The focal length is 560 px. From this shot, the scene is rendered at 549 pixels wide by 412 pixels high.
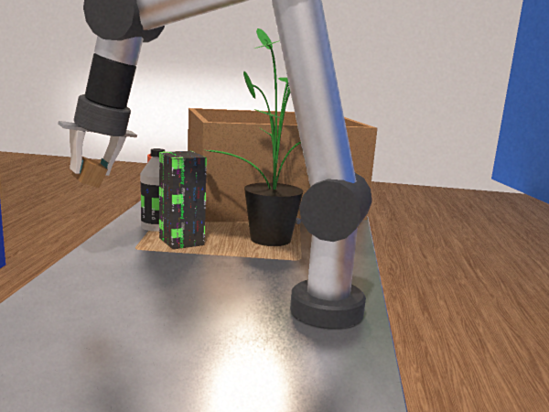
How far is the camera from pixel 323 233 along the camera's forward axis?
77.1 centimetres

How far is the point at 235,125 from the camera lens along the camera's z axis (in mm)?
1220

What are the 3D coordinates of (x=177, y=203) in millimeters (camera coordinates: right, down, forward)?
(-182, -4, 1055)

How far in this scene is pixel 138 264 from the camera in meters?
0.99

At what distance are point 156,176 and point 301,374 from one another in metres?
0.60

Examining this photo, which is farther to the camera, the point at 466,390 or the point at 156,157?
the point at 466,390

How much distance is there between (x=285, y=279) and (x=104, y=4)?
1.672 feet

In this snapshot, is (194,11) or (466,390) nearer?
(194,11)

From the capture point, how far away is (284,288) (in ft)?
3.04

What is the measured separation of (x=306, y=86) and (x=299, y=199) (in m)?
0.40

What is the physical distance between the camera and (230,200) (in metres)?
1.26

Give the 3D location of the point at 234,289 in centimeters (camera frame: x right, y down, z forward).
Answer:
(-6.4, 13.6, 91.0)

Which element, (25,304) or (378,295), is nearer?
(25,304)

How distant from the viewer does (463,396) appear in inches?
82.19

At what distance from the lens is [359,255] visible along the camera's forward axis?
1.11 metres

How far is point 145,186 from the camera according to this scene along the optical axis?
1158 mm

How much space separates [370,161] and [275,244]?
0.34 meters
